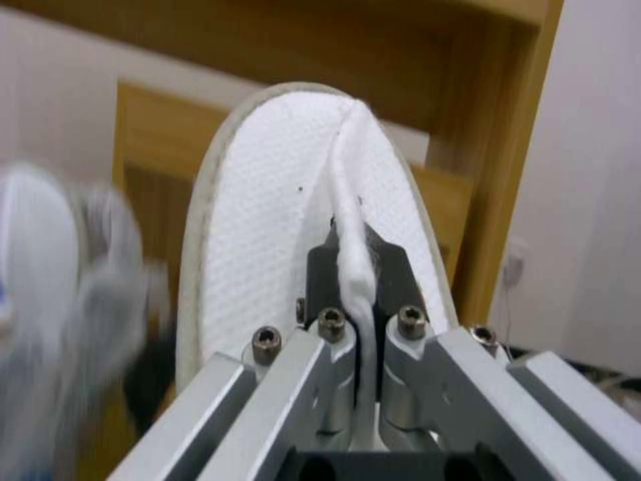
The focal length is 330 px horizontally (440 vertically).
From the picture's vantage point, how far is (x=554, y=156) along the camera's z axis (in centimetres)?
123.9

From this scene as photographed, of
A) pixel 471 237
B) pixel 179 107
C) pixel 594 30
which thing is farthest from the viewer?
pixel 594 30

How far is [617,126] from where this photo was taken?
1244mm

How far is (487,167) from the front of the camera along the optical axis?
24.07 inches

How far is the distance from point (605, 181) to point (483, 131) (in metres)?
1.037

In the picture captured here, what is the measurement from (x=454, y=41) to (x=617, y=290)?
122.2 cm

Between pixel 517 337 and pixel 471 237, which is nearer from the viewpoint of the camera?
pixel 471 237

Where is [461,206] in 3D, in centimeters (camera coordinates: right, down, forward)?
(24.5, -3.8, 56.1)

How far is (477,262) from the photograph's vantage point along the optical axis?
1.942 ft

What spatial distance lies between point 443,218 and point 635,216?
132.1 centimetres

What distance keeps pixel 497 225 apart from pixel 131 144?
60.6cm

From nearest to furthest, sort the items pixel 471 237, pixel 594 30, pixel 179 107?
1. pixel 179 107
2. pixel 471 237
3. pixel 594 30

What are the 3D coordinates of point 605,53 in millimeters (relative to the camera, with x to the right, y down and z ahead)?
(1057, -507, 1189)

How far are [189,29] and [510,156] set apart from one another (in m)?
0.725

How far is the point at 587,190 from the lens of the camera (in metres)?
1.275

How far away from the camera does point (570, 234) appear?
1299mm

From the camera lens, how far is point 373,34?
0.789m

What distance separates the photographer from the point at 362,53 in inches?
31.37

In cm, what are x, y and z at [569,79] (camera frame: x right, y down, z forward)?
(92.9, -43.8, 119.5)

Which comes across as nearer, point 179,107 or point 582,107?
point 179,107

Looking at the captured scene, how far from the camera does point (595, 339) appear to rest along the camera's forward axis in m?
1.392

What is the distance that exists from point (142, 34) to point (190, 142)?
1.435ft

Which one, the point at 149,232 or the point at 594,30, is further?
the point at 594,30
